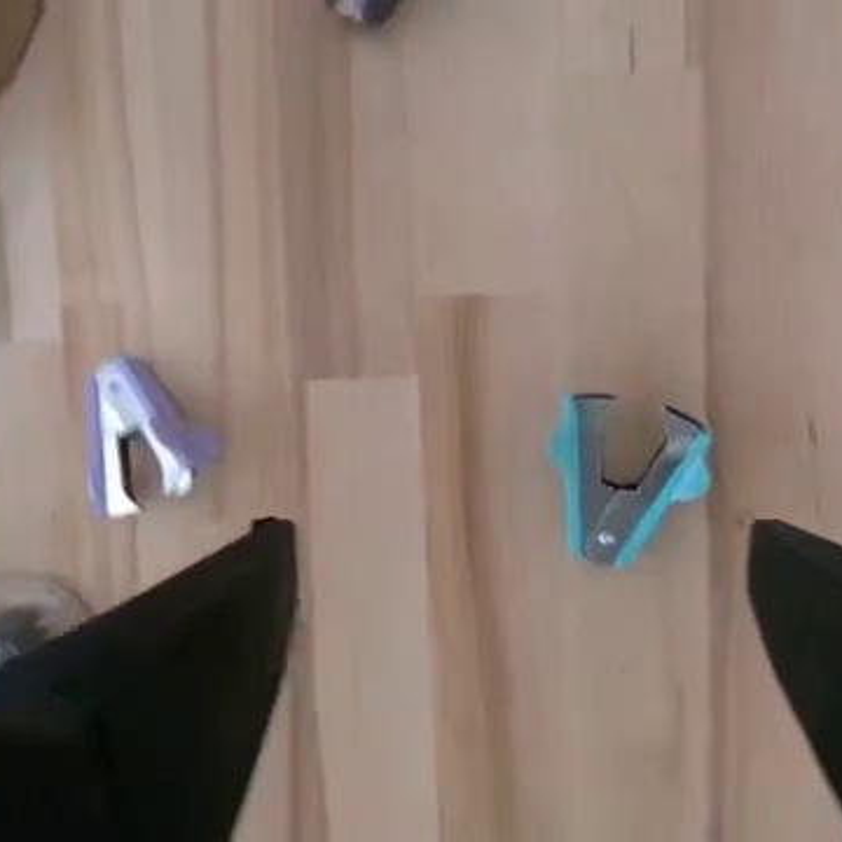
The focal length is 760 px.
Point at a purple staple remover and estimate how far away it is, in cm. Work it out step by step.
Position in the image: (132, 408)
Edge pixels: (90, 436), (214, 436)
Apparent span = 214 - 90 = 124 px
Actual span ≈ 4.3 cm
Distance = focal length · actual span / apparent span = 760 · 4.3 / 124 = 26.4 cm
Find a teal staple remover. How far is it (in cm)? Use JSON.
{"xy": [613, 511], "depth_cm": 23.3}
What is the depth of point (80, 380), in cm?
28.5
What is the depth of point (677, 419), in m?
0.223
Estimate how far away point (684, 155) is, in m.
0.234
